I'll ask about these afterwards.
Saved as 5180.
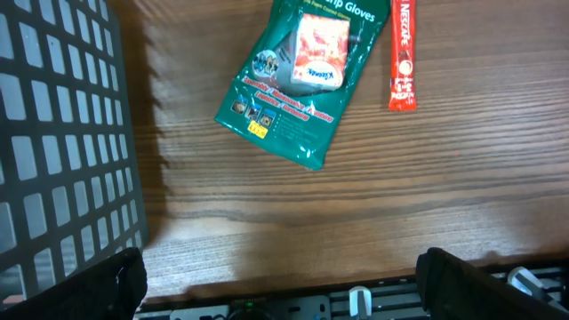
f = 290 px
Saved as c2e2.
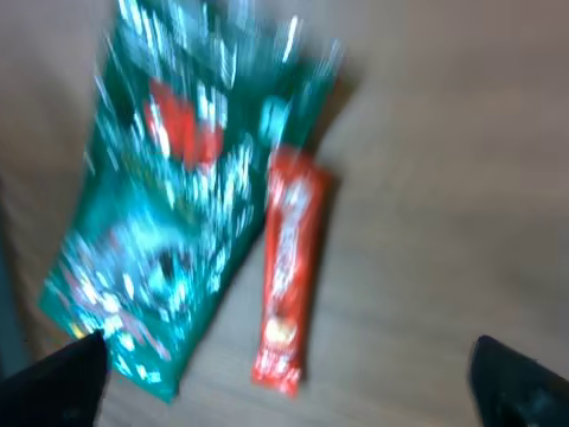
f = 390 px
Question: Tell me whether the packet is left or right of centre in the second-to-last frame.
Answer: Right.

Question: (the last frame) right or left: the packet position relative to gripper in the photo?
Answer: Left.

